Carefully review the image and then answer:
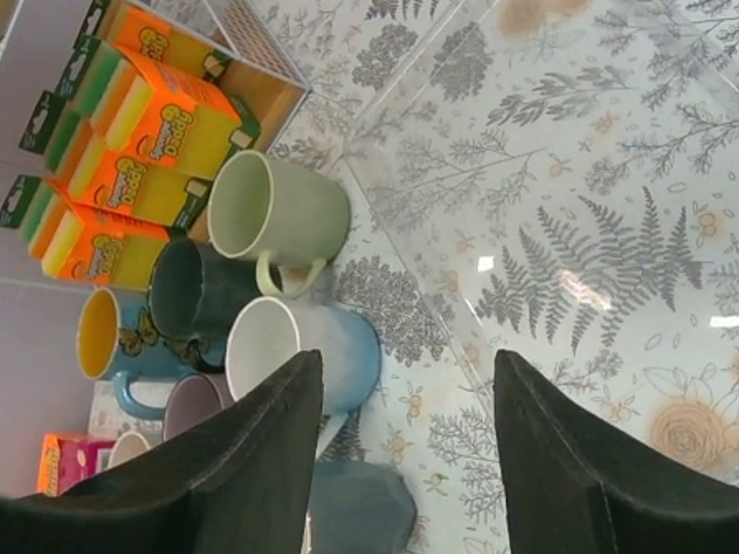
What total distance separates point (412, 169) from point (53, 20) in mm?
367

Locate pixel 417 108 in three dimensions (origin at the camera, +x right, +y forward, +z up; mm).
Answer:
(39, 527, 137)

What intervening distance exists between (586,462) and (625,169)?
352 millimetres

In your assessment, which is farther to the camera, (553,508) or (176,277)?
(176,277)

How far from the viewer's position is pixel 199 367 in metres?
0.56

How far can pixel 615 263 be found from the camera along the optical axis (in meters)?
0.39

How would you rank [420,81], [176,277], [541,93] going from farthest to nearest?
[176,277] → [420,81] → [541,93]

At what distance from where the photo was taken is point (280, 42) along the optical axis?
0.67 m

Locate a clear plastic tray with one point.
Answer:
[660, 207]

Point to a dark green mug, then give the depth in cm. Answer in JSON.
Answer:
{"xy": [205, 290], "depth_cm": 54.7}

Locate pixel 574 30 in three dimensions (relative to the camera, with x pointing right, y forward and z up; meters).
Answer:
(0.140, 0.435, 0.168)

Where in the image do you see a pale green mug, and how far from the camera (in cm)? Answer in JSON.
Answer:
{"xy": [280, 215], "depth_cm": 50.4}

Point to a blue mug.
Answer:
(305,344)

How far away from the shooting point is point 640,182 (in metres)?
0.39

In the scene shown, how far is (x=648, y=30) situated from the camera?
1.303ft

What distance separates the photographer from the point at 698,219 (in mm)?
360

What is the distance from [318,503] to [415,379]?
12.3cm

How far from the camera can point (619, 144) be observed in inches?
15.77

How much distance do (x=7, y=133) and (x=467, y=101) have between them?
17.33 inches

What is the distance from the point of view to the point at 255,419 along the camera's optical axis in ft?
0.33

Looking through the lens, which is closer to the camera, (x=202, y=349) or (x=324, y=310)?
(x=324, y=310)
